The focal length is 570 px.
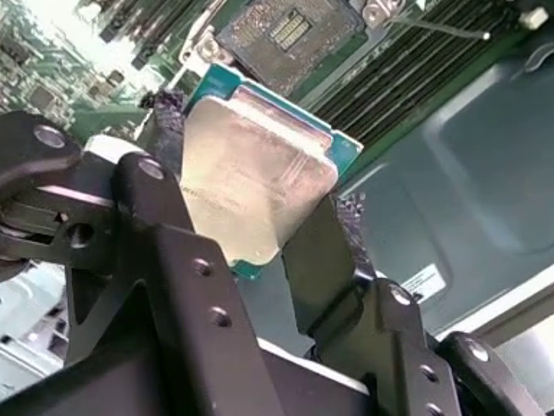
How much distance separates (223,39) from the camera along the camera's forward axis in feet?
0.97

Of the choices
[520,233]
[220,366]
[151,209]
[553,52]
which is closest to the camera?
[220,366]

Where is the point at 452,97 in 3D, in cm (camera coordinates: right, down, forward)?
(9.5, -6.0, 32.7)

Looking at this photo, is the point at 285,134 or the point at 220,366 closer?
the point at 220,366

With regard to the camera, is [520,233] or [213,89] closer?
[213,89]

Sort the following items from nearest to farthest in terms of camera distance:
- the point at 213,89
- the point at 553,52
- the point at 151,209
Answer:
the point at 151,209 → the point at 213,89 → the point at 553,52

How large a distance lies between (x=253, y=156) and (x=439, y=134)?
20.3 centimetres

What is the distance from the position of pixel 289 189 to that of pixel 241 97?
0.089 feet

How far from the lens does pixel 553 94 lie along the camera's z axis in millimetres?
279

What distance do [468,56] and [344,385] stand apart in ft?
0.86

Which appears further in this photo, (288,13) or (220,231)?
(288,13)

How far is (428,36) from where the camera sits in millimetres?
307

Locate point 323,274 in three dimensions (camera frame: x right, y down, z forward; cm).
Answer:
(1.1, 1.6, 13.9)

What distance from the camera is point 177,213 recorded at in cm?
9.9

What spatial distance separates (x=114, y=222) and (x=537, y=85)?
25.1cm

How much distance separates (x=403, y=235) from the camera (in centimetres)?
28.4

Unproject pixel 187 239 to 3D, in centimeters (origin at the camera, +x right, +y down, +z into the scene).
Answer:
(-1.4, 0.5, 9.0)

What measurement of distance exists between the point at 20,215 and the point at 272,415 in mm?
56

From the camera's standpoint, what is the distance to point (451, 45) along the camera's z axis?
12.19 inches

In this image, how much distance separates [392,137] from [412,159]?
22 mm

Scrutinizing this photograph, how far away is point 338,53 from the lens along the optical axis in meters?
0.31

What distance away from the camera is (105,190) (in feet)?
0.34

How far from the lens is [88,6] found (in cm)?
26.8
